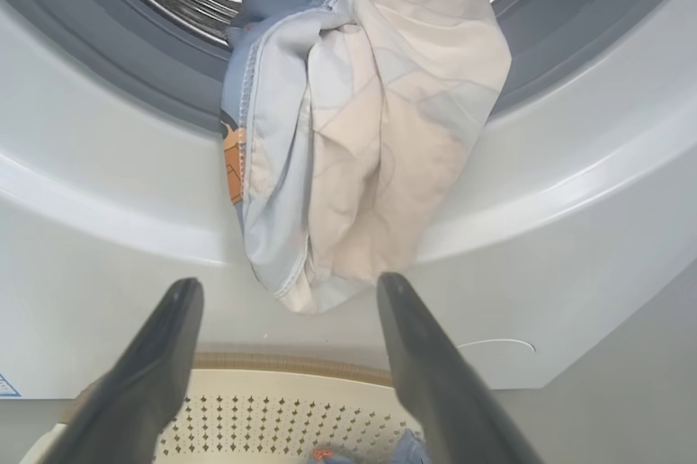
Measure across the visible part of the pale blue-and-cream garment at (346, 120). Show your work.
Physical span: about 11.9 cm
Endpoints: (231, 57), (455, 181)
Apparent span = sqrt((455 - 231)^2 + (181 - 57)^2) = 256 px
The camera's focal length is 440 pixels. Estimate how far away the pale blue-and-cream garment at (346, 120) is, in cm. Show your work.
Distance from the camera = focal length * physical span / apparent span = 440 * 11.9 / 256 = 20.5 cm
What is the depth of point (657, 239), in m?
0.264
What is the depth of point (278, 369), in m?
0.312
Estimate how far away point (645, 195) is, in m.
0.234
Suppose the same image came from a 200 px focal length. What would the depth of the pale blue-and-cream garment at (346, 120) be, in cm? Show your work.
Distance from the camera = focal length * physical span / apparent span = 200 * 11.9 / 256 = 9.3 cm
